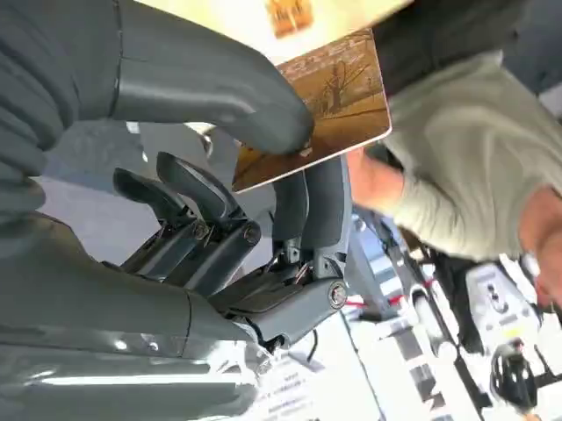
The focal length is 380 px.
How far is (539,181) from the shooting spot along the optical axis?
0.710 meters

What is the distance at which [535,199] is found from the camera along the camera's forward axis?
703 mm

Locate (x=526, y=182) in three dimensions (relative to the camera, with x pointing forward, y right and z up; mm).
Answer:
(719, 494, 56)

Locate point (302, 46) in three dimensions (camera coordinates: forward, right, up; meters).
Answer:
(0.554, 0.032, 0.239)

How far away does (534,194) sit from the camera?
0.708 metres

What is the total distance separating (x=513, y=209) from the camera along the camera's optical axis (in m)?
0.723

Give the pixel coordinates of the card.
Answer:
(331, 105)

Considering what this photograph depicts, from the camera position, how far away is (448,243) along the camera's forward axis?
2.538ft

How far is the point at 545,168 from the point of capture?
71.2 cm

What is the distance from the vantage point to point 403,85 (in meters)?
0.877

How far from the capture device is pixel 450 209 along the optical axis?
0.760 meters
